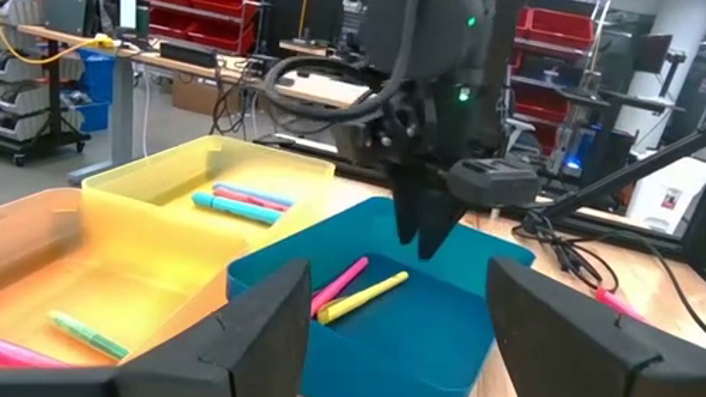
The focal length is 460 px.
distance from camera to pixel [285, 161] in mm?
642

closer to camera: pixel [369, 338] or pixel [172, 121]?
pixel [369, 338]

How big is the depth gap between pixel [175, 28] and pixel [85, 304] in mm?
4596

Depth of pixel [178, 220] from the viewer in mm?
395

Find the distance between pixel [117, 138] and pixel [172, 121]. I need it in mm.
1020

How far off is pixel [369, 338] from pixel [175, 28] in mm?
5339

